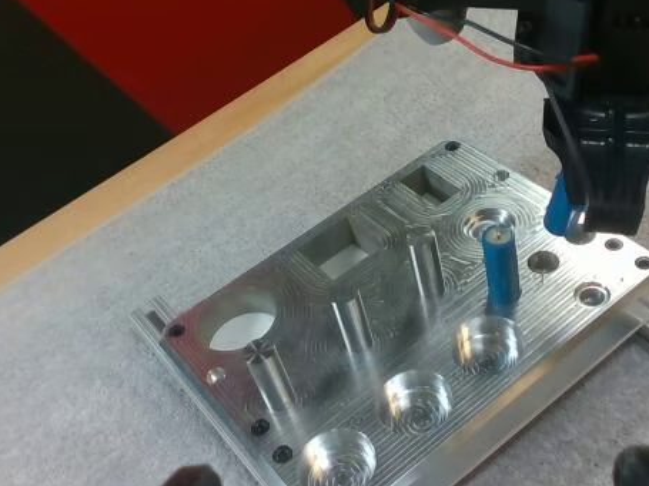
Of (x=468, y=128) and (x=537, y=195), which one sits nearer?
(x=537, y=195)

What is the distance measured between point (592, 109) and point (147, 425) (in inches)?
13.98

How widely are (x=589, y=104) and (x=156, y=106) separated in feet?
2.809

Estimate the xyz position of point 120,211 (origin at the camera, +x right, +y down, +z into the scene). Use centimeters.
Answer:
(-16.4, -2.5, 71.4)

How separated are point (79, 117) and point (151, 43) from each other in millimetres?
123

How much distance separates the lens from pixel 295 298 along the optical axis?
0.524 metres

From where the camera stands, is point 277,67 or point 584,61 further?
point 277,67

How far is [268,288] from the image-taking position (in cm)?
53.5

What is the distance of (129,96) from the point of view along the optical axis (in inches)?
42.40

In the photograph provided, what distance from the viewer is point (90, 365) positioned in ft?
1.976

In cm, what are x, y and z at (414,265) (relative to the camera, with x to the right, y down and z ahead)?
(5.1, 1.3, 48.9)

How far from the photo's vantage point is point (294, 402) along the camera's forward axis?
0.469m

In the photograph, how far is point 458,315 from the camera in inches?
19.13

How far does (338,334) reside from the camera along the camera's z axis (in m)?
0.495

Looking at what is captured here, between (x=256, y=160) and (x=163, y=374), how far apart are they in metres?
0.213

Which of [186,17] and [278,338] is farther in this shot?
[186,17]

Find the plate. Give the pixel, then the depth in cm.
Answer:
(375, 366), 47.4 cm

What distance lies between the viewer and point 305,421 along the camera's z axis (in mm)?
460
